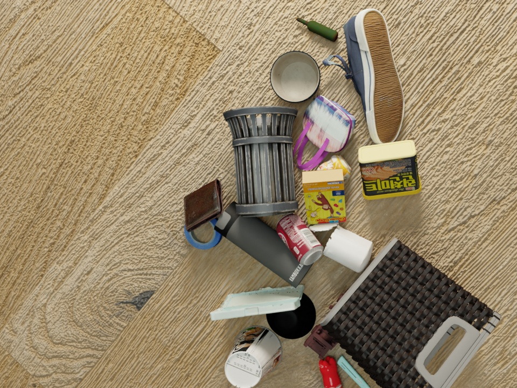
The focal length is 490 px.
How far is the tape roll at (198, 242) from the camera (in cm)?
121.0
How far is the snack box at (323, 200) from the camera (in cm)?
111.1
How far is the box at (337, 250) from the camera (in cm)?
113.6
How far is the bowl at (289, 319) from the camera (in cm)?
117.5
